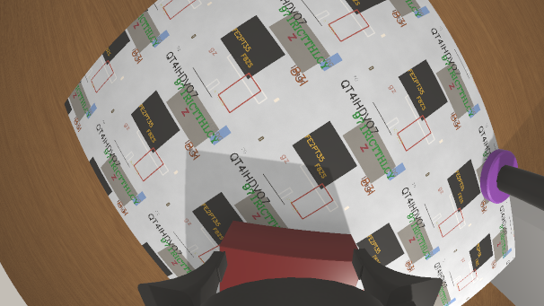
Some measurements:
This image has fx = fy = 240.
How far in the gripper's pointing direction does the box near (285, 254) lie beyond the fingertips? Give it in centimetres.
~11.3 centimetres

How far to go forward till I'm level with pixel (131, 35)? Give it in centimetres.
~19.1 centimetres

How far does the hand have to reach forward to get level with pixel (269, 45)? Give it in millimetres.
~186 millimetres

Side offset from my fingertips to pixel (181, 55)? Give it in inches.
left 5.5 inches

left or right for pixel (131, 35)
left

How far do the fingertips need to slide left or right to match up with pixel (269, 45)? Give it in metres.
left 0.023 metres

